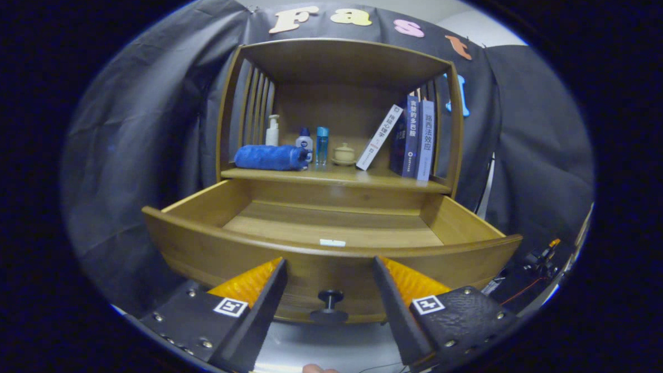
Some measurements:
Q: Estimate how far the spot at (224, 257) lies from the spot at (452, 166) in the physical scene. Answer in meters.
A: 0.460 meters
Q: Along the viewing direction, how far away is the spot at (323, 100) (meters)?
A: 0.630 meters
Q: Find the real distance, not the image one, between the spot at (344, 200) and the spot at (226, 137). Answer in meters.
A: 0.338 meters
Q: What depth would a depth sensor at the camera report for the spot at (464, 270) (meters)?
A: 0.140 meters
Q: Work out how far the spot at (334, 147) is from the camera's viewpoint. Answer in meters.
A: 0.672 meters
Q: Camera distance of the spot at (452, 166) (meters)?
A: 0.355 meters
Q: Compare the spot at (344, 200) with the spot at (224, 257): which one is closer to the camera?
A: the spot at (224, 257)
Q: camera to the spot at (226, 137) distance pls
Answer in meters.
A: 0.344 meters
